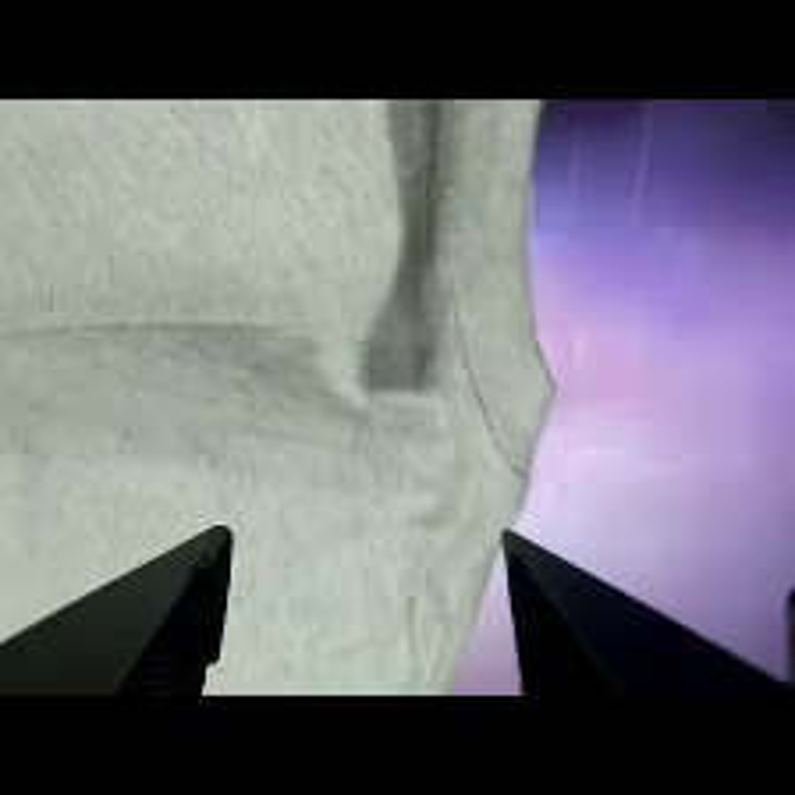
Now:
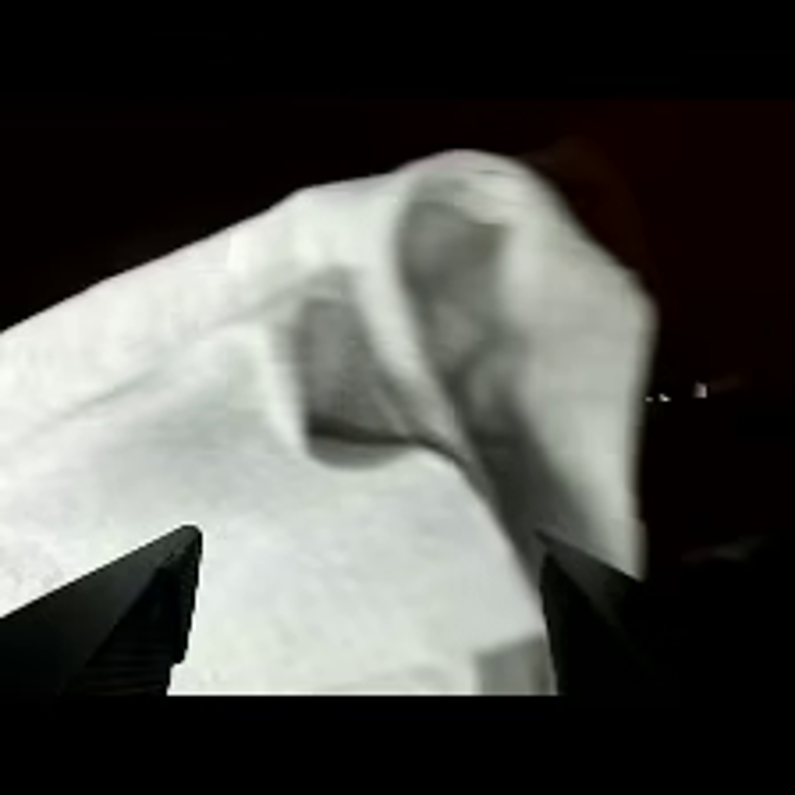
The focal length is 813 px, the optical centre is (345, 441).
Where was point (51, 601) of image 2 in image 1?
on the gripper
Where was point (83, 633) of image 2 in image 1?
on the gripper
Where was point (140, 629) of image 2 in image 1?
on the gripper
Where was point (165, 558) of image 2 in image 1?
on the gripper
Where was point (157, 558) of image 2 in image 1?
on the gripper
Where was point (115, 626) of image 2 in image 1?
on the gripper
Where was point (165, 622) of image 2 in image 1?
on the gripper
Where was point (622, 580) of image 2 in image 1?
on the gripper
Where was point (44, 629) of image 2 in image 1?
on the gripper
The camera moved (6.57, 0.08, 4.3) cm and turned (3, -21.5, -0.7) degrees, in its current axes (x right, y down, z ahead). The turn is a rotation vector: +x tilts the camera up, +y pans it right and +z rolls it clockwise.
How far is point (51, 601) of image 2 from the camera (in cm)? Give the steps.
Match in image 1: it moves with the camera, so can't triangulate
Estimated depth ~ 12.5 cm
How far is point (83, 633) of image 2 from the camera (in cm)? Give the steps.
Match in image 1: it moves with the camera, so can't triangulate
Estimated depth ~ 11.6 cm
